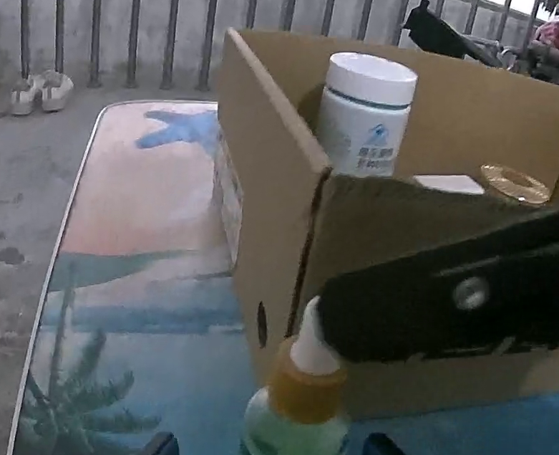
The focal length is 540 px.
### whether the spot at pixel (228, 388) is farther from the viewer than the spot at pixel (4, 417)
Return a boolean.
False

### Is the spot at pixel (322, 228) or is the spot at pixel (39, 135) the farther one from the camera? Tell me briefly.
The spot at pixel (39, 135).

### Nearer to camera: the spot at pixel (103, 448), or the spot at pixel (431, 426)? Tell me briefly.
Looks like the spot at pixel (103, 448).

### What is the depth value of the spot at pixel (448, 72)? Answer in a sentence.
The camera is 0.37 meters from the spot at pixel (448, 72).

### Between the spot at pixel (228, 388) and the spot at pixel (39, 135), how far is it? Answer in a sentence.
They're about 1.68 meters apart.

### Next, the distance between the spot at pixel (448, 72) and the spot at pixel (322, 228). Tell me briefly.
approx 0.27 meters

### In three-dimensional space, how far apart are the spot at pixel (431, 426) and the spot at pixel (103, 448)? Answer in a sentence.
I'd say 0.15 meters.

